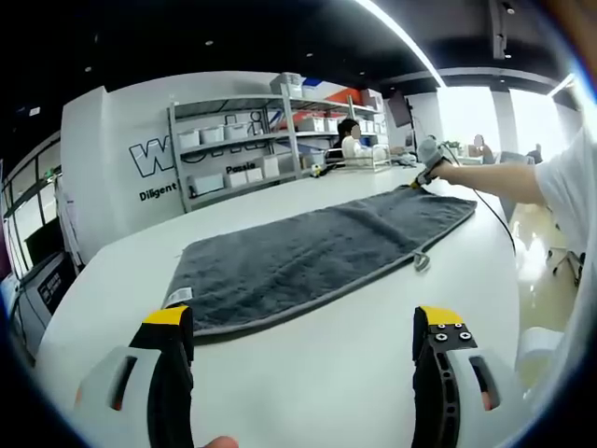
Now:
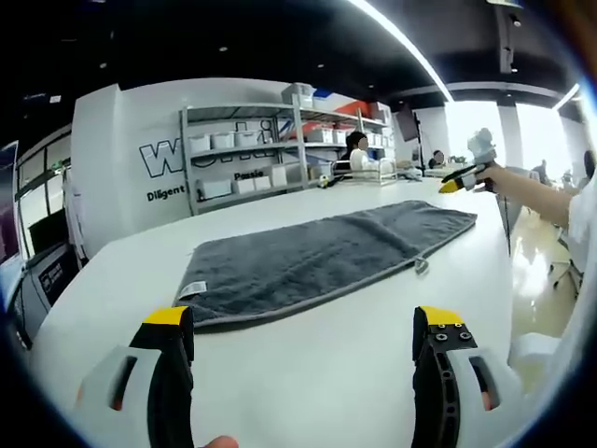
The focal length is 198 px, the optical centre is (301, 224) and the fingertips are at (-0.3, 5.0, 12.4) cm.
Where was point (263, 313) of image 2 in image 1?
[250, 322]
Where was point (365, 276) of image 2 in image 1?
[360, 276]
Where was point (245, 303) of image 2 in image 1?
[232, 311]
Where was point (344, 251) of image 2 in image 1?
[337, 247]
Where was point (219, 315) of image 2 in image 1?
[204, 326]
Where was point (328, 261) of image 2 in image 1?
[320, 259]
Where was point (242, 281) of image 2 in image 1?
[229, 285]
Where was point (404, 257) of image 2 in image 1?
[402, 251]
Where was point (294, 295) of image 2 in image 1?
[283, 300]
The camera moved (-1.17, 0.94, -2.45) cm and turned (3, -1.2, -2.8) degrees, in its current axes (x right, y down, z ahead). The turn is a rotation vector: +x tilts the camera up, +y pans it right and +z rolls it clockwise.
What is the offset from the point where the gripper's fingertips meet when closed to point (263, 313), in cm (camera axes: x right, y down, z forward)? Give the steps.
Same point in image 1: (250, 322)
Lens distortion: too large to triangulate
Depth ≈ 20.7 cm
Right of the camera ≈ -4.3 cm
Down from the camera ≈ 10.2 cm
Offset = (right, down, depth) - fingertips = (-4.3, 10.2, 20.7) - (-0.3, 5.0, 12.4) = (-4.0, 5.2, 8.3) cm
Between the fingers? no
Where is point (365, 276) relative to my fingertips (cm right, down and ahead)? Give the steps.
Same point in image 1: (360, 276)
Lens distortion: too large to triangulate
Depth ≈ 25.5 cm
Right of the camera ≈ 8.8 cm
Down from the camera ≈ 7.2 cm
Offset = (right, down, depth) - fingertips = (8.8, 7.2, 25.5) - (-0.3, 5.0, 12.4) = (9.1, 2.2, 13.1) cm
Between the fingers? no
